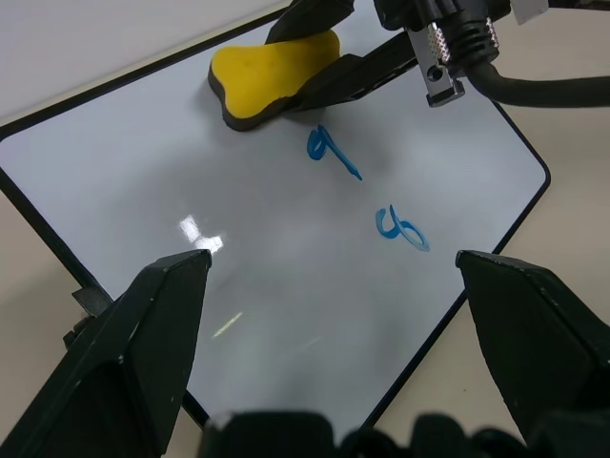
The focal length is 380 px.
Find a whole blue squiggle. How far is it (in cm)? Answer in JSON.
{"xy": [318, 140], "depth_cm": 18.9}
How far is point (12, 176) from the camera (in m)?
0.132
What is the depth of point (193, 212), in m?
0.155
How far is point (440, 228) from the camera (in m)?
0.204
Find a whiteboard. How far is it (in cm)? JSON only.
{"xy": [325, 298], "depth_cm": 16.7}
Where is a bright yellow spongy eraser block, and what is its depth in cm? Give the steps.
Position in the image: (254, 80)
Edges: (271, 44), (281, 109)
Apparent size = √((281 - 271)² + (109 - 44)²) = 66 px
Actual size ≈ 3.2 cm
Depth = focal length × actual size / apparent size = 380 × 3.2 / 66 = 18.4 cm
